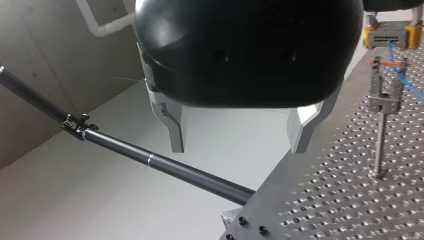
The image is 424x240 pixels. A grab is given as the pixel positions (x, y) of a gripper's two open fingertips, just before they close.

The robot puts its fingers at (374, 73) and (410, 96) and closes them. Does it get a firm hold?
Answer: Yes

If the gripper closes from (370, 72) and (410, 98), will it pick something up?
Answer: Yes

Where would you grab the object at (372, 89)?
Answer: [[360, 84], [416, 85]]

